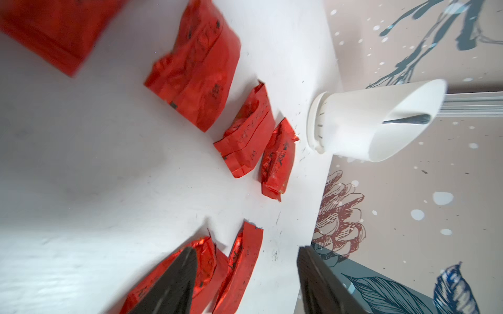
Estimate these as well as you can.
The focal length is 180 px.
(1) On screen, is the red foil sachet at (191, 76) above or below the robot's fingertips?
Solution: above
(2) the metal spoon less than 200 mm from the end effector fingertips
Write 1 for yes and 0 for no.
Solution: 0
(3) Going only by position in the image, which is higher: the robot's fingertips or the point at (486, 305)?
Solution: the robot's fingertips
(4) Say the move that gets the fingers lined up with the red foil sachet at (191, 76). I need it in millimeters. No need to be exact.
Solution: 40 mm to the left, then 78 mm up
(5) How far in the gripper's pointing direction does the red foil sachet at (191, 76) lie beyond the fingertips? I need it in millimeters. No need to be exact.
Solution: about 69 mm
